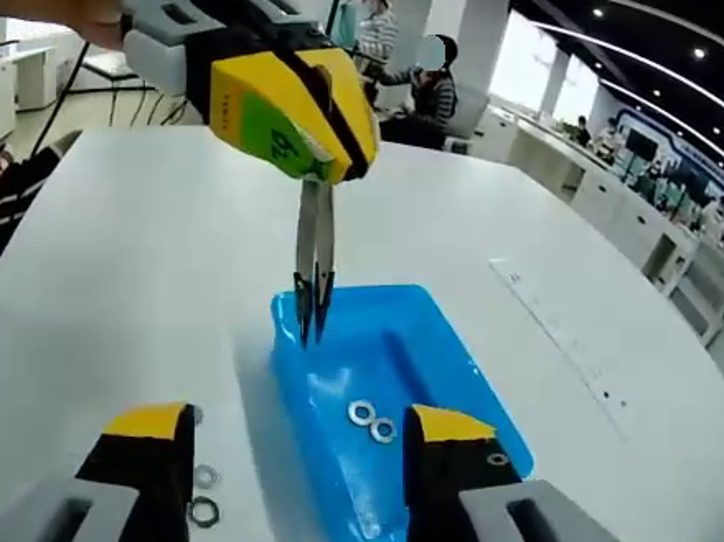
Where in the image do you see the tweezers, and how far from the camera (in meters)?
[315,254], 0.120 meters

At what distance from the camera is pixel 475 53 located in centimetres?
355.4

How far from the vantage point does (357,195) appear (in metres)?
0.50

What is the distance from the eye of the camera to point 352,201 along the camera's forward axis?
0.47 m

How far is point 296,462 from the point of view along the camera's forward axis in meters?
0.19

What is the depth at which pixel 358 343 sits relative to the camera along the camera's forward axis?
27.1 cm

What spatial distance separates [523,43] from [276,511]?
5934mm

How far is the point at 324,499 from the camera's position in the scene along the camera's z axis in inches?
6.28

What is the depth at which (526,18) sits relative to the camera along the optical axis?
151.77 inches

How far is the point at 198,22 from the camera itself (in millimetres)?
88

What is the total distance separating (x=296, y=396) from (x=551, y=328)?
325 mm

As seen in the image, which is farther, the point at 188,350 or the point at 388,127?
the point at 388,127

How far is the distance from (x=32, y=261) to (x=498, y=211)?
0.71 m

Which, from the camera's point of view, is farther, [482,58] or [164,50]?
[482,58]

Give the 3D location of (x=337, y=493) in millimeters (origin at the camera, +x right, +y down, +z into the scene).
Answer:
(-7, 106, 142)

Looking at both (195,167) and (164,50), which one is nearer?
(164,50)

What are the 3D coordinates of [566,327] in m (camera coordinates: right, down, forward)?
(0.265, 0.073, 0.388)

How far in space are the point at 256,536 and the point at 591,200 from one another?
269.9 cm
